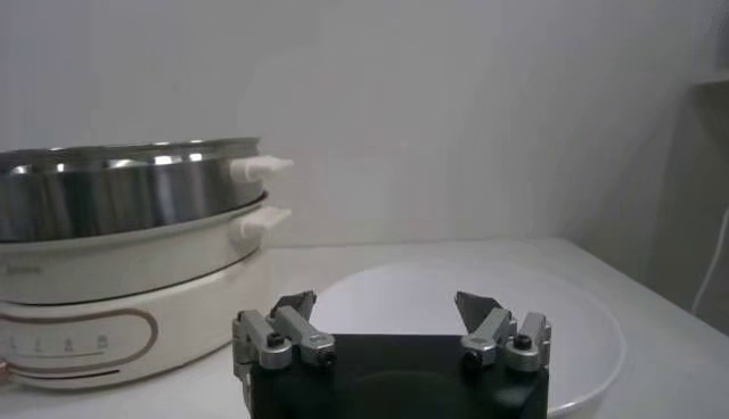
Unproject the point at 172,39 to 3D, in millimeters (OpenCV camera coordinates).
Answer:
(-357, -317, 681)

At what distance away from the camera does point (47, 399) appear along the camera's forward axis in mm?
346

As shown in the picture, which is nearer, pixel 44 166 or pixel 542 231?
pixel 44 166

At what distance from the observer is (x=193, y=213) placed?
0.353 m

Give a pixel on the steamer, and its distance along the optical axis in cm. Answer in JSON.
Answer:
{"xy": [125, 188], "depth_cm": 31.8}

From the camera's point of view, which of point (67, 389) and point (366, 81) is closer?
point (67, 389)

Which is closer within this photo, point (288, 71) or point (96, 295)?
point (96, 295)

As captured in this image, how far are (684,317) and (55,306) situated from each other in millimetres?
638

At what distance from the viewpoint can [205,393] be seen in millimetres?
335

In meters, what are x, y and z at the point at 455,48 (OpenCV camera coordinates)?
(0.152, -0.292, 0.664)

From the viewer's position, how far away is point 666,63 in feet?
2.160

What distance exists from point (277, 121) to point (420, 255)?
1.196 feet

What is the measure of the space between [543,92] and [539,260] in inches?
11.89

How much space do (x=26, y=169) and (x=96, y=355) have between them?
6.67 inches

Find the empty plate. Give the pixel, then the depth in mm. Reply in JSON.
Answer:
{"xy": [568, 329], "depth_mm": 379}

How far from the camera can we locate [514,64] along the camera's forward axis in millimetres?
667

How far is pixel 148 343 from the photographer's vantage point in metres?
0.348

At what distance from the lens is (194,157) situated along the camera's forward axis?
35.0 cm

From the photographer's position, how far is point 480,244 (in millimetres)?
720
